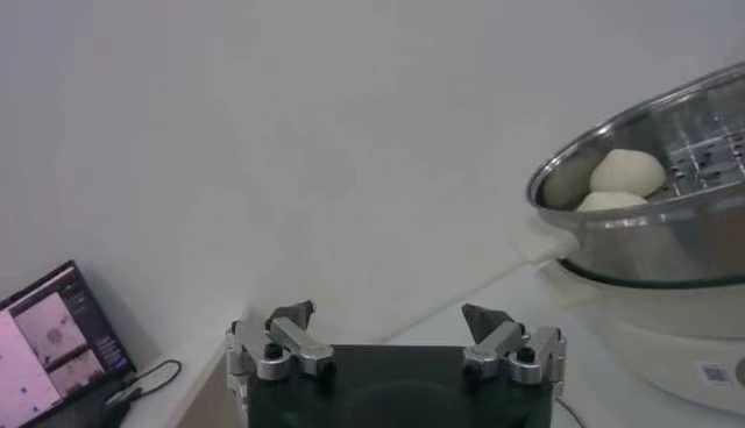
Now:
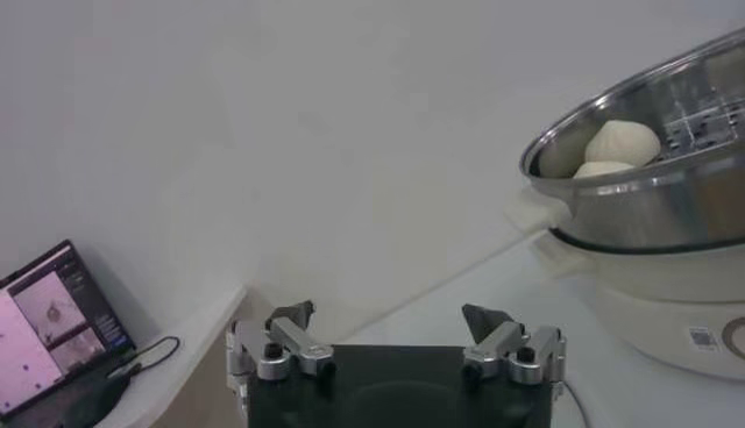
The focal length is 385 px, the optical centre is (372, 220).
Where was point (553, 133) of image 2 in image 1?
[557, 161]
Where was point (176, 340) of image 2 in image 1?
[178, 364]
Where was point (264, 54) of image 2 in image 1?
[271, 79]
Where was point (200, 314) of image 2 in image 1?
[202, 337]
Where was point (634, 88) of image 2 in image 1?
[637, 117]
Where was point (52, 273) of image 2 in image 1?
[55, 294]
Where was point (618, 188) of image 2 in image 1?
[626, 223]
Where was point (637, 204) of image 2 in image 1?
[645, 238]
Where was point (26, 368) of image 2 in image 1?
[24, 390]
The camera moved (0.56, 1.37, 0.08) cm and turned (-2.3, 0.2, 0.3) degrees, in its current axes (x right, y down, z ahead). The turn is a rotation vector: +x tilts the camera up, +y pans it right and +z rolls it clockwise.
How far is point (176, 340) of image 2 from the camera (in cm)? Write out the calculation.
Match in image 1: (178, 364)
Lens distortion: small
Without the rotation = (178, 364) rotated by (2.3, -0.2, -0.3) degrees = (180, 348)
Parallax in y = 348 − 340 = 8 px, too small to triangulate
Estimated depth ≈ 65.4 cm
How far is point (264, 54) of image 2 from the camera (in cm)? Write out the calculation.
Match in image 1: (271, 79)
Lens distortion: small
Without the rotation = (271, 79) rotated by (2.3, -0.2, -0.3) degrees = (267, 62)
Parallax in y = 62 − 54 = 8 px, too small to triangulate
Estimated depth ≈ 66.0 cm
